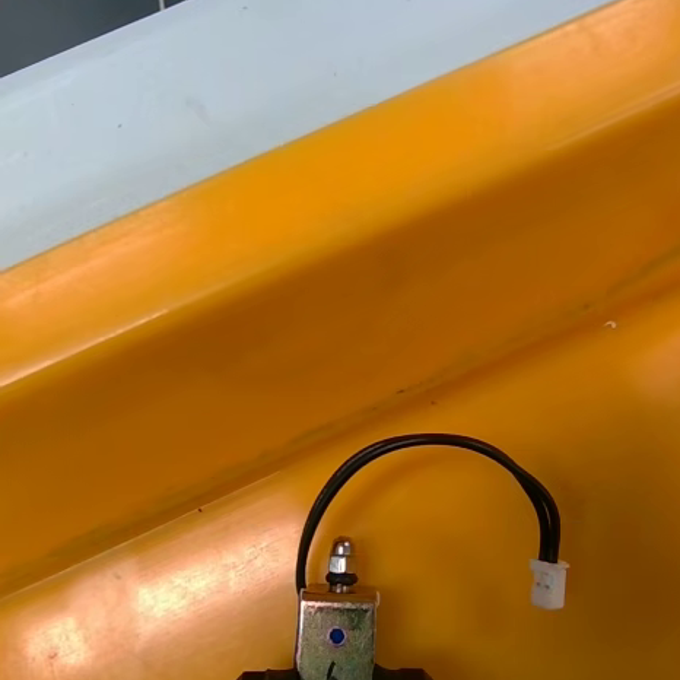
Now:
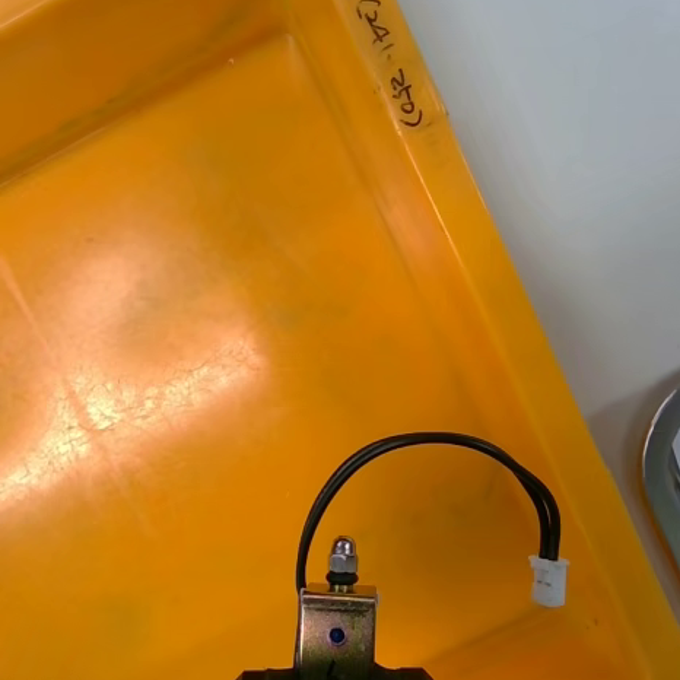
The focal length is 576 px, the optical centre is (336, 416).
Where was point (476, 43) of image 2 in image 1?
out of view
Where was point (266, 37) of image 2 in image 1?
[679, 295]
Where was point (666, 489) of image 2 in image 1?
out of view
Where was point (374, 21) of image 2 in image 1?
out of view
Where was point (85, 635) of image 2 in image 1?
out of view
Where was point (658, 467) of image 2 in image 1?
out of view
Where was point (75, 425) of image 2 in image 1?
out of view
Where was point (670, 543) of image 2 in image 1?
out of view
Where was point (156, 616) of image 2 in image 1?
out of view
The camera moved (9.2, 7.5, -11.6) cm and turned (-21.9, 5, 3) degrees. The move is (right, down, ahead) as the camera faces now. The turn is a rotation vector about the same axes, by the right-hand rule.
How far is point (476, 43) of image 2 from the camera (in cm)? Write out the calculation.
In image 1: out of view, so can't triangulate
Depth: about 23.2 cm
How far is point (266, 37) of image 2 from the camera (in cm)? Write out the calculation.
In image 1: (679, 295)
Lens distortion: small
Without the rotation = (679, 295) rotated by (21.9, -5, -3) degrees = (653, 25)
Shift in x = 653 - 266 = 387 px
Pixels from centre = 653 - 336 = 317 px
Depth = (focal length * move right - pixels from centre * move ahead) / shift = (576 * 9.2 - 317 * (-11.6)) / 387 = (5299.2 - (-3677.2)) / 387 = 8976.4 / 387 = 23.2 cm
